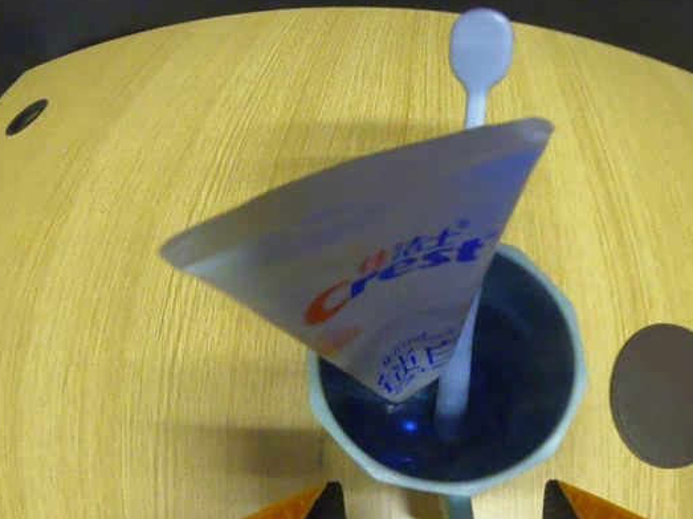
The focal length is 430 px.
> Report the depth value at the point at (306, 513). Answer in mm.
Its depth is about 117 mm.
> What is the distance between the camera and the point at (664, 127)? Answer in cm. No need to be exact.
Maybe 31 cm.
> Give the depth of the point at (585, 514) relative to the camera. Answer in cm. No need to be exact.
The camera is 9 cm from the point at (585, 514).
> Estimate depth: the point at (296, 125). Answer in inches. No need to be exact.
I'd estimate 13 in.
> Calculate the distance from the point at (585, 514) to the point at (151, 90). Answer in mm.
It's about 483 mm.
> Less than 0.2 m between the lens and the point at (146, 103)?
No.
